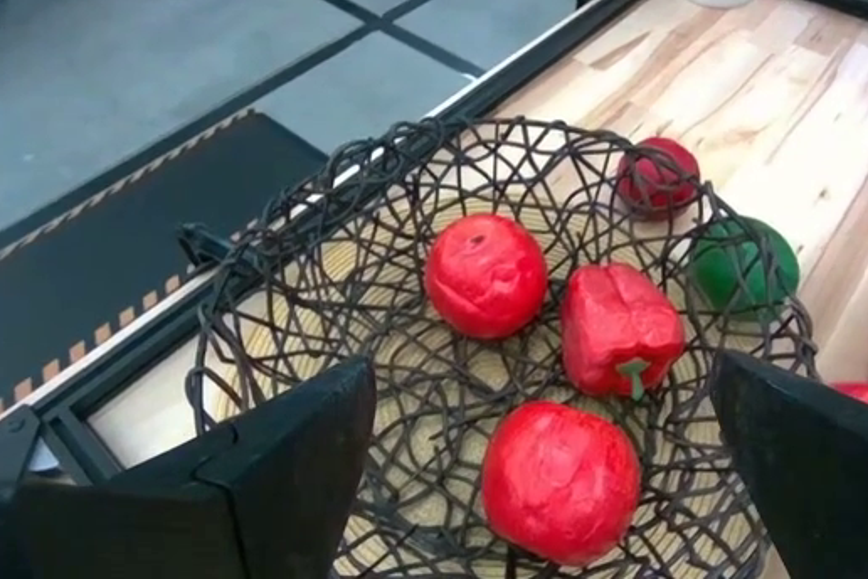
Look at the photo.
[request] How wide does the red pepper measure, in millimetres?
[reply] That'd be about 71 mm.
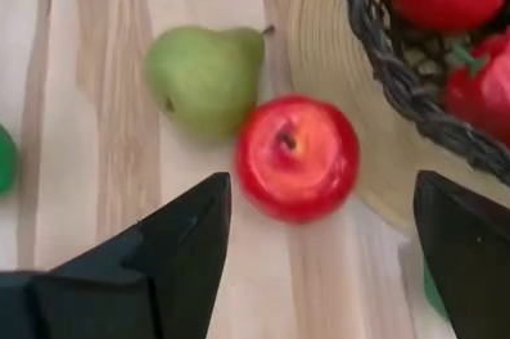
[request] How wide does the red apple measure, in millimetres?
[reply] That'd be about 72 mm.
